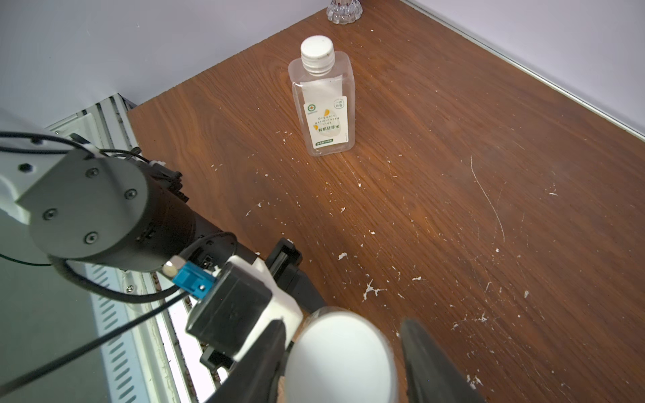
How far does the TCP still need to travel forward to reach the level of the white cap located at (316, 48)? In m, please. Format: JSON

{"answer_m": 0.256}

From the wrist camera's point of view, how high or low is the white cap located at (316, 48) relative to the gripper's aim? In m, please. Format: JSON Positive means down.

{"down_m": -0.122}

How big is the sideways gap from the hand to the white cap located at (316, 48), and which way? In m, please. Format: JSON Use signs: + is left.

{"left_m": 0.023}

